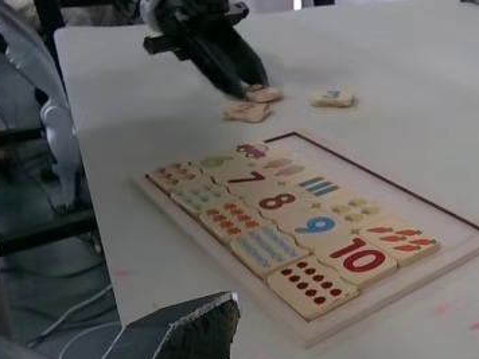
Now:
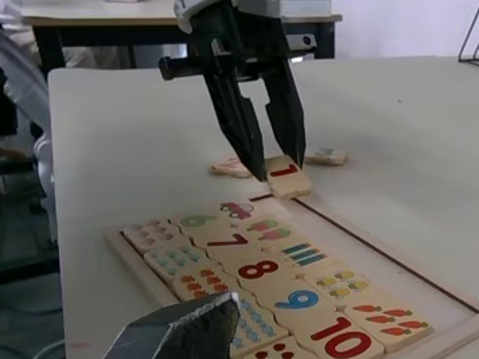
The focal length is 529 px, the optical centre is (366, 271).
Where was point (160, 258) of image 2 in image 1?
[186, 196]
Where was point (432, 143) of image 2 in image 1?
[436, 81]
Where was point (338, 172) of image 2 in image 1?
[346, 113]
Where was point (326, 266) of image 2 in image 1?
[340, 196]
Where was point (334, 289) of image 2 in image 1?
[348, 215]
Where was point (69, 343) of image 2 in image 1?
[113, 273]
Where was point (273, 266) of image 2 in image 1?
[291, 198]
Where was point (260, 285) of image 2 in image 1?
[280, 214]
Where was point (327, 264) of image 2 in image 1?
[341, 194]
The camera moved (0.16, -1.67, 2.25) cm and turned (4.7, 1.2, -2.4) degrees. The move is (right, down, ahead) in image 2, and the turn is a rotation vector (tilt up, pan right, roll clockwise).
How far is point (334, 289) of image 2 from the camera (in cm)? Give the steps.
Same point in image 1: (348, 215)
Lens distortion: small
Without the rotation = (348, 215) rotated by (-4.7, -1.2, 2.4) degrees = (338, 258)
Shift in y = 258 - 289 = -31 px
Pixels from centre = 258 - 271 = -13 px
Depth = (focal length × move down - pixels from centre × move ahead) / shift = (529 × (-1.67) - (-13) × 2.25) / (-31) = (-883.43 - (-29.25)) / (-31) = -854.18 / (-31) = 27.6 cm
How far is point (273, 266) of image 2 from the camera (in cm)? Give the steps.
Same point in image 1: (291, 198)
Lens distortion: small
Without the rotation = (291, 198) rotated by (-4.7, -1.2, 2.4) degrees = (283, 238)
Shift in y = 238 - 266 = -28 px
Pixels from centre = 238 - 271 = -33 px
Depth = (focal length × move down - pixels from centre × move ahead) / shift = (529 × (-1.67) - (-33) × 2.25) / (-28) = (-883.43 - (-74.25)) / (-28) = -809.18 / (-28) = 28.9 cm
